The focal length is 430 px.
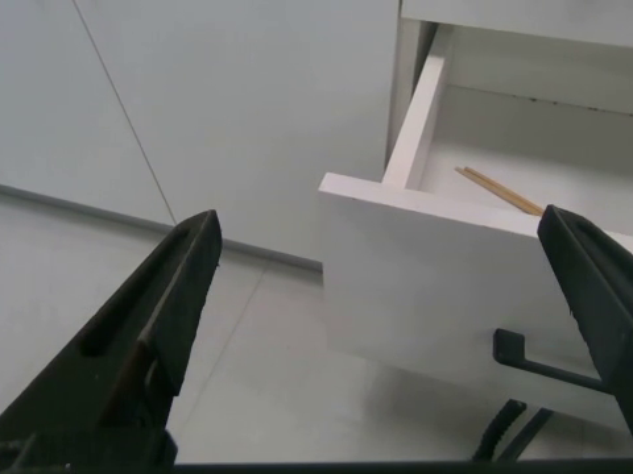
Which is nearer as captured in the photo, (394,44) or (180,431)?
(394,44)

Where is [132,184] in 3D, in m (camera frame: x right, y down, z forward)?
(-0.305, -0.086, 0.735)

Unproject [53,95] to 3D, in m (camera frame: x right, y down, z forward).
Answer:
(-0.373, -0.201, 0.635)

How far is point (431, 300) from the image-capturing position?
0.29m

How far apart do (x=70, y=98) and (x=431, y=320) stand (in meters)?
0.59

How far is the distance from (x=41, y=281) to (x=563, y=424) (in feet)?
3.15

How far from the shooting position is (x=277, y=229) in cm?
69.8

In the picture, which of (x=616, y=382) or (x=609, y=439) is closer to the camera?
(x=616, y=382)

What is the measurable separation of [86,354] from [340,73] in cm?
42.9

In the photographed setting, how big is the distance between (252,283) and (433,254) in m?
0.59

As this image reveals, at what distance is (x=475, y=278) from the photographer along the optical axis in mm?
263

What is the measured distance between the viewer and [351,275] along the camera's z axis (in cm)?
30.3

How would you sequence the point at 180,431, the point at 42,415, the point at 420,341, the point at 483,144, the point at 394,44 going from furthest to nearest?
1. the point at 180,431
2. the point at 483,144
3. the point at 394,44
4. the point at 420,341
5. the point at 42,415

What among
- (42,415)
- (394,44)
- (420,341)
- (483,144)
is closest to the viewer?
(42,415)

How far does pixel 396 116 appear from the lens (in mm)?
476

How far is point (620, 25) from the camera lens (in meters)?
0.33

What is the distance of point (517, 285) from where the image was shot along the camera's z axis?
254mm

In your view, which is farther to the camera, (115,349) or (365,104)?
(365,104)

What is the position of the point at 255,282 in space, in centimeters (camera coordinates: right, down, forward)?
(-11.5, 8.5, 81.3)

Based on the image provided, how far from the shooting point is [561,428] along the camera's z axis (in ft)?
2.06

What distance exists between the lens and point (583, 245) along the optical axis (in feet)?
0.35

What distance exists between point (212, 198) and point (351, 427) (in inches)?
16.35

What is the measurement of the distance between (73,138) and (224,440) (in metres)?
0.52
